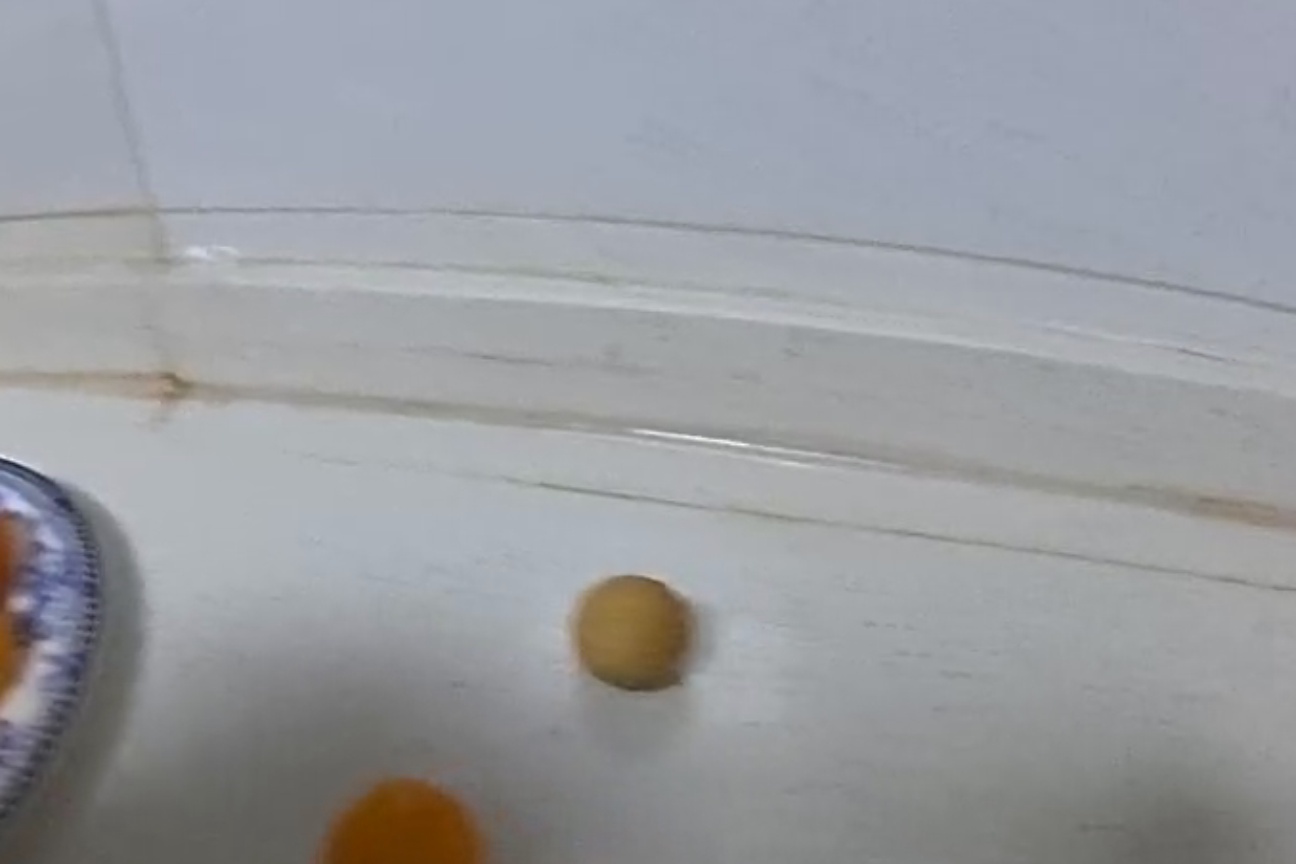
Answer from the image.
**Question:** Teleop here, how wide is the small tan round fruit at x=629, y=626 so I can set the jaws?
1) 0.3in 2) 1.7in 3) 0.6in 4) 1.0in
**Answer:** 4)

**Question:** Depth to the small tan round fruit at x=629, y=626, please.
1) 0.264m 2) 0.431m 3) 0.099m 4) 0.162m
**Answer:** 1)

